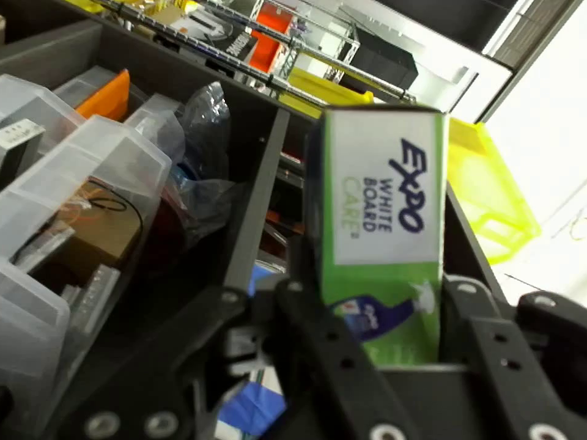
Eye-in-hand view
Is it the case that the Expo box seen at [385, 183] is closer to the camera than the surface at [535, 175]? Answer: Yep
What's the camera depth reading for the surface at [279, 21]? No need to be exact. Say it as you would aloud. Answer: Three thousand five hundred nineteen millimetres
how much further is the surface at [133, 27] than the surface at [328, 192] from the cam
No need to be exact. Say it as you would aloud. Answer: Nine hundred seventy-four millimetres
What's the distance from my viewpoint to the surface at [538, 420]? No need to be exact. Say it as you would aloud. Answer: Seventy-four millimetres
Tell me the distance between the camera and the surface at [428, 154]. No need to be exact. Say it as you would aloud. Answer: One hundred twenty-eight millimetres
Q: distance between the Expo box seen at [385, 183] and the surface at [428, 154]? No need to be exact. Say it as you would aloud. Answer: Fourteen millimetres
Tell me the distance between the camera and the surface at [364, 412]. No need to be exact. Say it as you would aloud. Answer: Seventy-three millimetres
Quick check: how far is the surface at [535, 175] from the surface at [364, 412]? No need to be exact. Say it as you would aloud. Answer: Four thousand two hundred fifty-six millimetres
